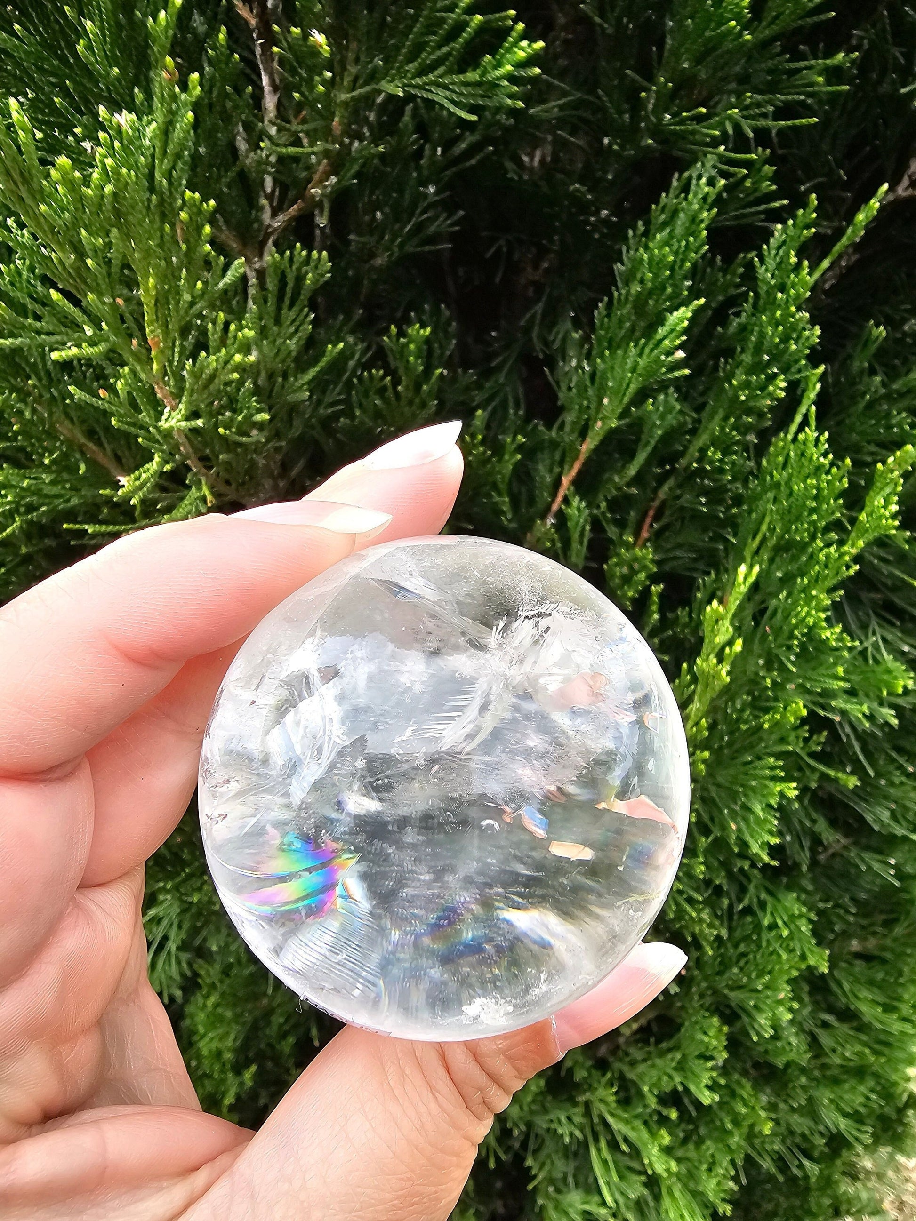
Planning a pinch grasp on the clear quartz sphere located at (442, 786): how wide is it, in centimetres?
Roughly 6 cm.
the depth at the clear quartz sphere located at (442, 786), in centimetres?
Roughly 13 cm.
